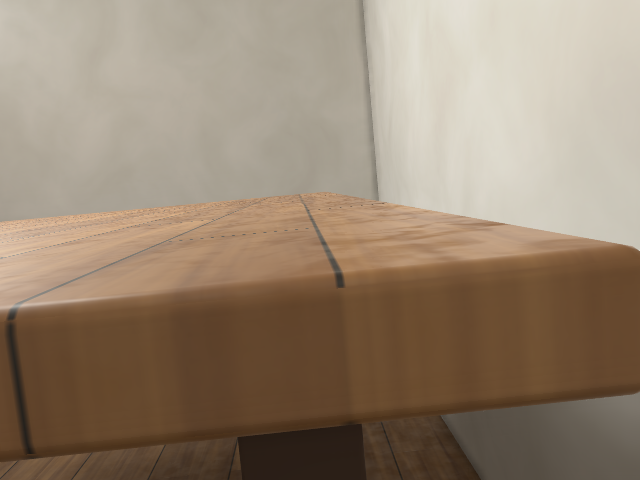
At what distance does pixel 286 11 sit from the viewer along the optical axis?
2722mm

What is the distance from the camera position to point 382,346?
0.17 m

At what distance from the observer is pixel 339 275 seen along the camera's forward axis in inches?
6.94

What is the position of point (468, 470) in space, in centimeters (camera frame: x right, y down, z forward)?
(40.3, 62.6, 152.9)

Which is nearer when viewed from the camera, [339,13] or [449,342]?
[449,342]

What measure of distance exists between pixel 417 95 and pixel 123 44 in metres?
1.63

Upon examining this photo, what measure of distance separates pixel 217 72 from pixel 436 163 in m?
1.51

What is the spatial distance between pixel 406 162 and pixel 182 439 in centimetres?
194.0

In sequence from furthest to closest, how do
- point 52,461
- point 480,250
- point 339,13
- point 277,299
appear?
point 339,13 → point 52,461 → point 480,250 → point 277,299

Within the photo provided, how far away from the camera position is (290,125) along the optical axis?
2.77 m

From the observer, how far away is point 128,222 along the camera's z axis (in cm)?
76.8

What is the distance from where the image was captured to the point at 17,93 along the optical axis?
2704 millimetres

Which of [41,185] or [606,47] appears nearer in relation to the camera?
[606,47]

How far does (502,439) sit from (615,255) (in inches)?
48.22

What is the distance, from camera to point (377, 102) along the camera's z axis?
258.0 cm

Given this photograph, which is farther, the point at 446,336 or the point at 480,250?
the point at 480,250

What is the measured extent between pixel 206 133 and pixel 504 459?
2049mm

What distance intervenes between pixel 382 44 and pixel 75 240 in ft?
6.75

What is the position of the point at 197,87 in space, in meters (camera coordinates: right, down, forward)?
(-0.596, -0.742, 2.737)

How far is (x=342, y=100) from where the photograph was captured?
109.19 inches

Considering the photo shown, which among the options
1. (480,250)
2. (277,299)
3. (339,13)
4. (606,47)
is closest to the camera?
(277,299)

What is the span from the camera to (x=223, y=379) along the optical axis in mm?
173

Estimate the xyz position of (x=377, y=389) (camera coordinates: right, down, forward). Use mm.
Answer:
(18, 46, 175)
